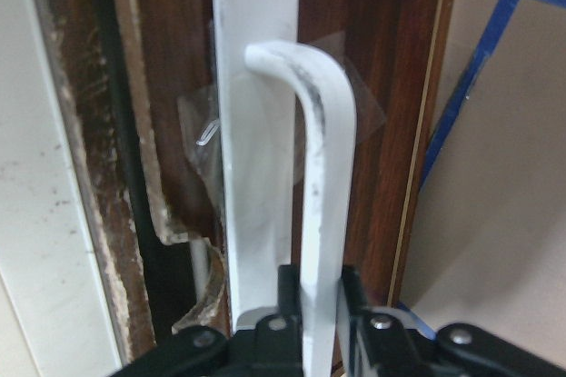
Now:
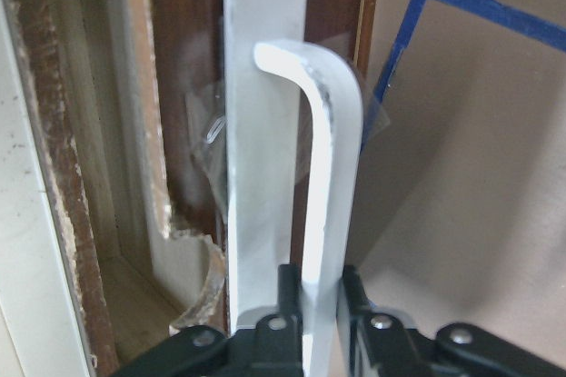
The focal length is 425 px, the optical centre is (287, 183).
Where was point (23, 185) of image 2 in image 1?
[68, 248]
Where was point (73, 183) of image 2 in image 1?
[126, 242]
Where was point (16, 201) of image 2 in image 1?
[61, 266]
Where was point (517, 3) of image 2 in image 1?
out of view
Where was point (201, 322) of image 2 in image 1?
moved
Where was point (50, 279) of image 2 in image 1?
[99, 348]
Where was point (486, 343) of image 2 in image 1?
on the gripper
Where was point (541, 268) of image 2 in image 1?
out of view
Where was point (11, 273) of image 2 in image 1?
[56, 348]
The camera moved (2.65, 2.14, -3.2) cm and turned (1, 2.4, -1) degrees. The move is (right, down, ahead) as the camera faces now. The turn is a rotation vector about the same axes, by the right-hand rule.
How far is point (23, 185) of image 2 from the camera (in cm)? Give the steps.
In image 1: (68, 248)
Lens distortion: small
Without the rotation = (68, 248) rotated by (-1, -2.4, 1) degrees = (43, 253)
Disparity in y = 253 - 185 = 68 px
Pixels from centre = 253 - 183 = 70 px
Depth = (focal length · move down - pixels from centre · move ahead) / disparity = (425 · 2.14 - 70 · (-3.2)) / 68 = (909.5 - (-224)) / 68 = 1133.5 / 68 = 16.7 cm
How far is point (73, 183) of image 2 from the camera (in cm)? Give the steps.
In image 1: (126, 242)
Lens distortion: small
Without the rotation = (126, 242) rotated by (-1, -2.4, 1) degrees = (104, 248)
Disparity in y = 248 - 183 = 65 px
Pixels from centre = 248 - 183 = 65 px
Depth = (focal length · move down - pixels from centre · move ahead) / disparity = (425 · 2.14 - 65 · (-3.2)) / 65 = (909.5 - (-208)) / 65 = 1117.5 / 65 = 17.2 cm
